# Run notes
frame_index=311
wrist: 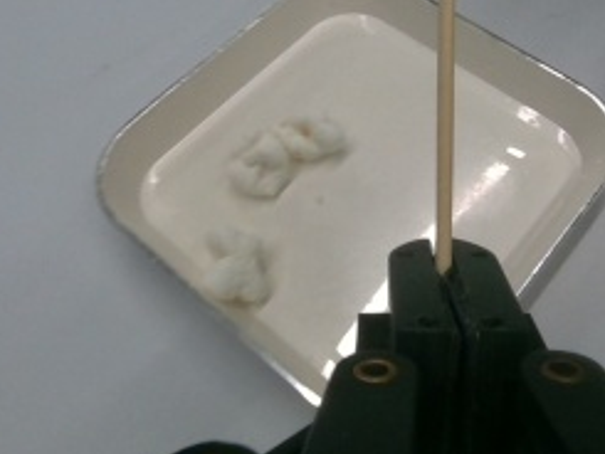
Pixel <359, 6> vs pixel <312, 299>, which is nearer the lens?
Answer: pixel <312, 299>
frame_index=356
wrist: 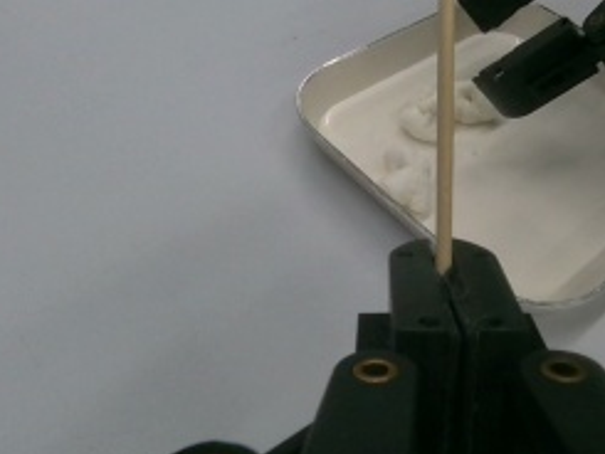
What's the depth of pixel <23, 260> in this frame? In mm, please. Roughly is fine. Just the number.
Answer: 212
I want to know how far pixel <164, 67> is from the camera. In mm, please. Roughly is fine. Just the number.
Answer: 279
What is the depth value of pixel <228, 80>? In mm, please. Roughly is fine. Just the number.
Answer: 270
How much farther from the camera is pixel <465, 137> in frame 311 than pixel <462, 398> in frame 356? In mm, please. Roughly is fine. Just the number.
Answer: 134
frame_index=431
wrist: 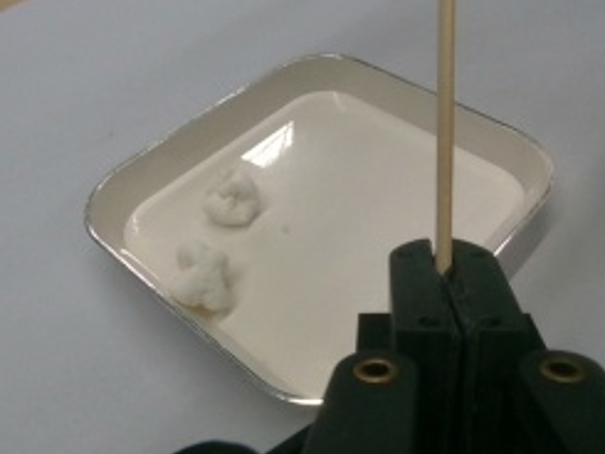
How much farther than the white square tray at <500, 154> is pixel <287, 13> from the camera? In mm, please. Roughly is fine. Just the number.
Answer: 121
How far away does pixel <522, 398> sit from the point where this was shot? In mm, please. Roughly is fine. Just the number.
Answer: 65
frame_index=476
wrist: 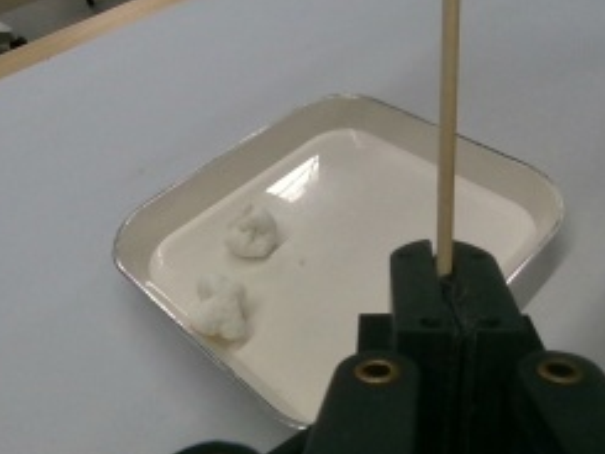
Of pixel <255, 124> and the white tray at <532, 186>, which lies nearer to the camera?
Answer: white tray at <532, 186>
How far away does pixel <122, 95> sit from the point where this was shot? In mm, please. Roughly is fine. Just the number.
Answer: 366
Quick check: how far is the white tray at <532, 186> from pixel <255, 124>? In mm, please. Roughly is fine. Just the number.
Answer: 162
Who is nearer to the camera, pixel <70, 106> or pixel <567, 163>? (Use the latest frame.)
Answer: pixel <567, 163>
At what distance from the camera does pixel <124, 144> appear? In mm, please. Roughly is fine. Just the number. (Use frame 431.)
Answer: 283
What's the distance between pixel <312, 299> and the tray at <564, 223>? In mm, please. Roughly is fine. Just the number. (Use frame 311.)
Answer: 94
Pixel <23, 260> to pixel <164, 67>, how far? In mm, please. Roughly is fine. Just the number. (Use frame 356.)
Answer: 117
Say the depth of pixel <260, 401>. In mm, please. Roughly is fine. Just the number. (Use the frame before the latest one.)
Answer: 181
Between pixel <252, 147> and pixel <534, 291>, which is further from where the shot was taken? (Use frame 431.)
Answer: pixel <252, 147>
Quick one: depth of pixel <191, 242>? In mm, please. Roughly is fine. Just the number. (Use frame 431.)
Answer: 206
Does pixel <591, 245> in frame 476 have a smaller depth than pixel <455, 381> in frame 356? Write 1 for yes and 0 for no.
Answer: 0
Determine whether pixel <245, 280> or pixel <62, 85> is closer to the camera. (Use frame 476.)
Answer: pixel <245, 280>
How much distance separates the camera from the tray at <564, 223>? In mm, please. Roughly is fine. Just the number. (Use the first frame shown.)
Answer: 180
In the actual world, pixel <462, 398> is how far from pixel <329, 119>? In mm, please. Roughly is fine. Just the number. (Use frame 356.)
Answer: 186
